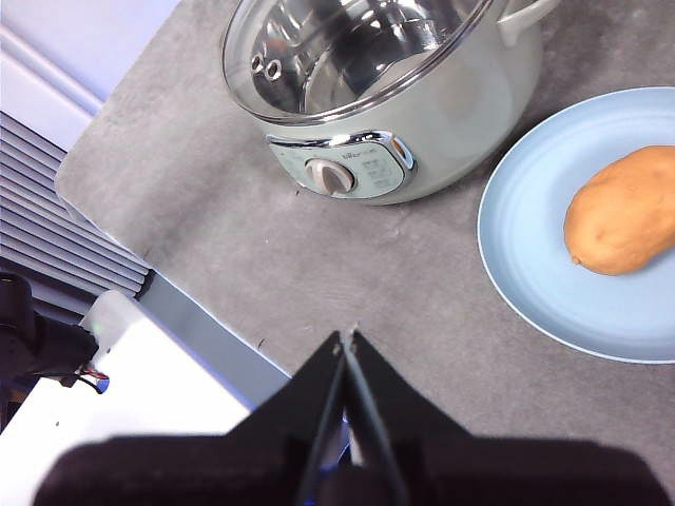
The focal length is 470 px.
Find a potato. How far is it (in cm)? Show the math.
Position in the image: (619, 220)
Edge pixels: (619, 159), (619, 273)
Size in the image = 273 - 159 = 114 px
Physical size ≈ 7.2 cm
Distance from the camera = focal length × physical size / size in the image = 470 × 7.2 / 114 = 29.7 cm
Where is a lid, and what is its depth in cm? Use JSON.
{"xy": [306, 62], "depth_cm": 44.1}
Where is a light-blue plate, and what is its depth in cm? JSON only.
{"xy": [610, 316], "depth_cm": 31.3}
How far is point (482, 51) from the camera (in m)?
0.31
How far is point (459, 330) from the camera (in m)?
0.36
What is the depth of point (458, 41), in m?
0.30
